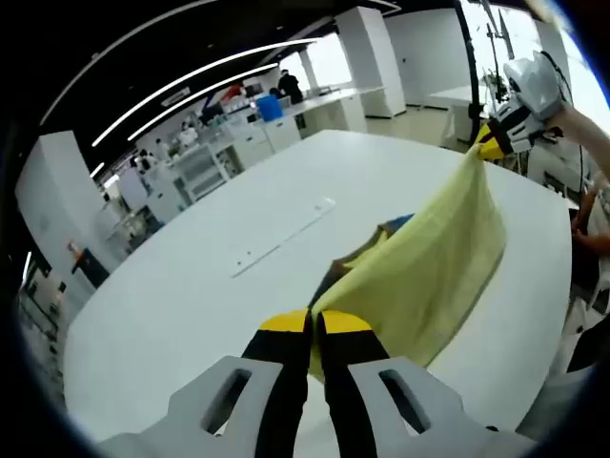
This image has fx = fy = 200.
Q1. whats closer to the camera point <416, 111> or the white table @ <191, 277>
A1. the white table @ <191, 277>

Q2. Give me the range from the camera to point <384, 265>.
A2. about 13.2 cm

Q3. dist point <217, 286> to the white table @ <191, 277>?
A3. about 11.7 cm

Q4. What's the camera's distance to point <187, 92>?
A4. about 423.5 cm

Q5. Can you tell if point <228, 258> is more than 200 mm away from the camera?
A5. yes

